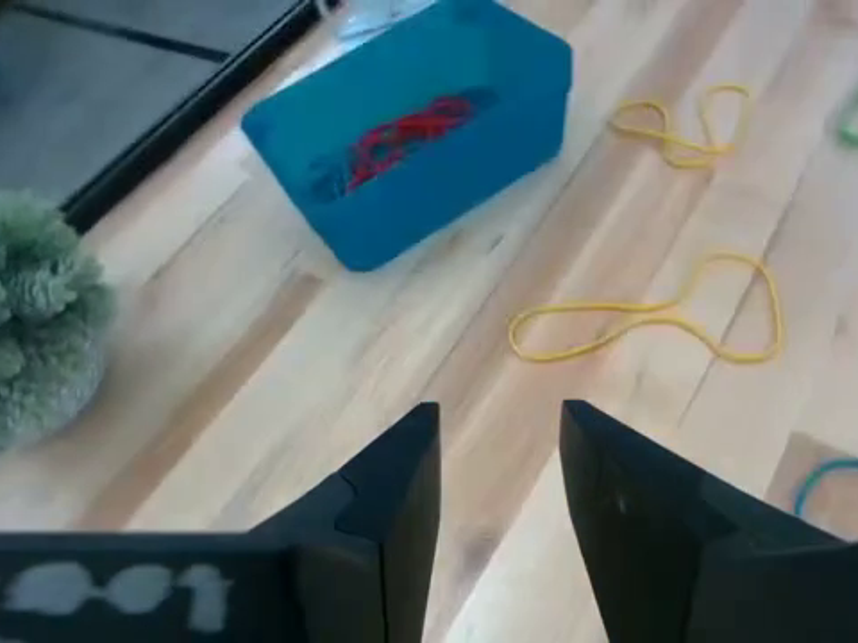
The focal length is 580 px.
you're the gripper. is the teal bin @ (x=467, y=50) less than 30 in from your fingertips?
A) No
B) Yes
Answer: B) Yes
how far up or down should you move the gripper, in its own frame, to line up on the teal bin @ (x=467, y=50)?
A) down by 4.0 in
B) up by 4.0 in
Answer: B) up by 4.0 in
